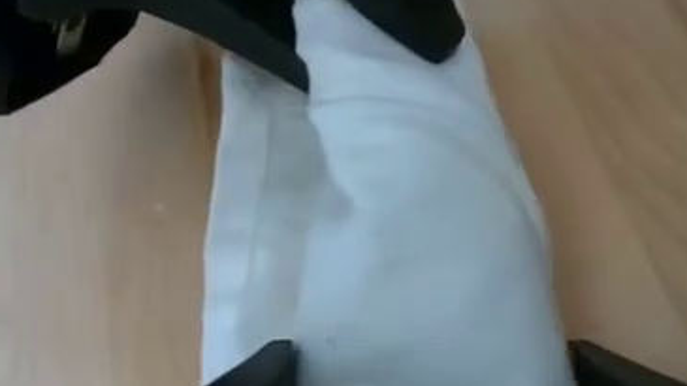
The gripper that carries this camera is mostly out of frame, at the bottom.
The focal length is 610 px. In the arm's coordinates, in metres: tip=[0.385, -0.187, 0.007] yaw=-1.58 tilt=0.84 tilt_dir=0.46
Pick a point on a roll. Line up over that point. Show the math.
Roll: at (424, 381)
Where the gripper would land: (430, 381)
Gap right in the picture ~ 0.002 m
Gap up in the picture ~ -0.002 m
Picture right, in the arm's axes = (cos(yaw), sin(yaw)) = (cos(-1.58), sin(-1.58)) = (-0.009, -1.000)
Picture up, in the arm's axes = (-sin(yaw), cos(yaw)) = (1.000, -0.009)
Move = gap right * picture right + gap up * picture up = 0.002 * (-0.009, -1.000) + (-0.002) * (1.000, -0.009) = (-0.002, -0.002) m
New position = tip + move = (0.385, -0.187) + (-0.002, -0.002) = (0.383, -0.189) m
Distance to move = sqrt((-0.002)**2 + (-0.002)**2) = 0.003 m
Lined up before moving (within 0.02 m)? 0.003 < 0.02, so yes
